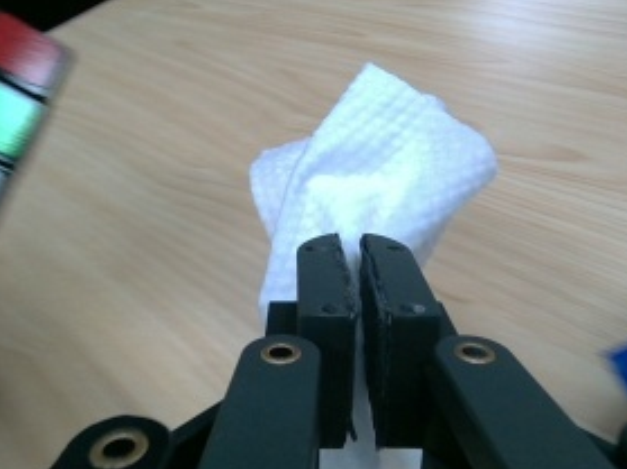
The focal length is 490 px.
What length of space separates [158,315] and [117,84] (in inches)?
8.97

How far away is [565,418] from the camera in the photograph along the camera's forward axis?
56mm

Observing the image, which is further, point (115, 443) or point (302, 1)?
point (302, 1)

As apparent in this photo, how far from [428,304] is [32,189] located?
27.8 cm

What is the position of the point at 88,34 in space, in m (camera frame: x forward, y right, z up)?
(0.440, -0.202, 0.180)

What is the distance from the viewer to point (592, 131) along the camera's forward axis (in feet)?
0.74

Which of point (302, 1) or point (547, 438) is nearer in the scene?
point (547, 438)

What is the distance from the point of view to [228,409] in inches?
2.28

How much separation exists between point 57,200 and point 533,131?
0.826 ft

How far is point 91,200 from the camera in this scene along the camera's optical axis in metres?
0.26

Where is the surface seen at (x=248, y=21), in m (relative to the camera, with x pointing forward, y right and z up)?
(0.390, -0.052, 0.169)

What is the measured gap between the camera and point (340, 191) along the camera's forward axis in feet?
0.42

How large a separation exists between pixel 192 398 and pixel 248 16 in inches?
12.83

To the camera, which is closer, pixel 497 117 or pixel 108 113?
pixel 497 117

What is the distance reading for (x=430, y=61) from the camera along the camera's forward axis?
0.967 feet

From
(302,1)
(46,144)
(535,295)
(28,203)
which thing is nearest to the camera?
(535,295)

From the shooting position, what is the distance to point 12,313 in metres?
0.22

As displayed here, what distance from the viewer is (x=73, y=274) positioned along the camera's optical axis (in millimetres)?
227

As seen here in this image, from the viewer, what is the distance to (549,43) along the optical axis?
284mm

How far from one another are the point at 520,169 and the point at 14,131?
0.635 feet

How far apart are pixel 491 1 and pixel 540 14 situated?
0.128 ft

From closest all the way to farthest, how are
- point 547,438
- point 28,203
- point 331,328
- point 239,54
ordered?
point 547,438 → point 331,328 → point 28,203 → point 239,54

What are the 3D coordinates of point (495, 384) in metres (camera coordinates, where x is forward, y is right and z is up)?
(0.062, 0.023, -0.019)
